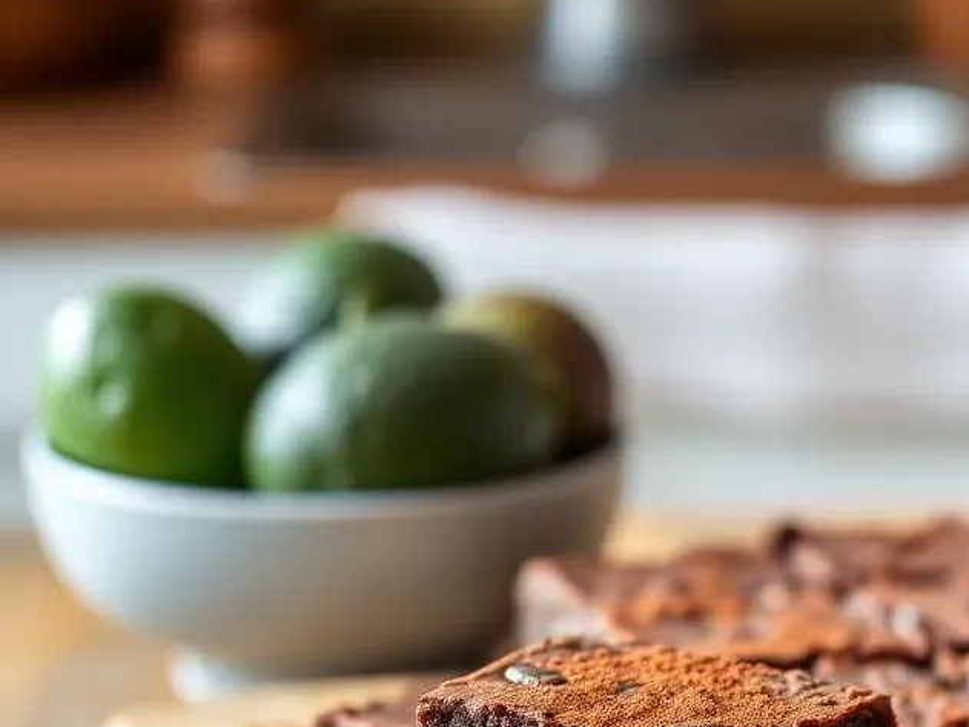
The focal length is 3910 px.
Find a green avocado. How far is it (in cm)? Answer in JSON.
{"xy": [400, 411], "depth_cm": 90.1}
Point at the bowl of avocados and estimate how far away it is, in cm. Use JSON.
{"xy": [320, 461], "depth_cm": 90.3}
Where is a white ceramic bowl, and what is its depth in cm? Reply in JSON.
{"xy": [310, 566], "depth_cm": 91.2}
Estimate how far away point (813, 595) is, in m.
0.887
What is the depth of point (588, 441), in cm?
96.8
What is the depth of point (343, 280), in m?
0.953
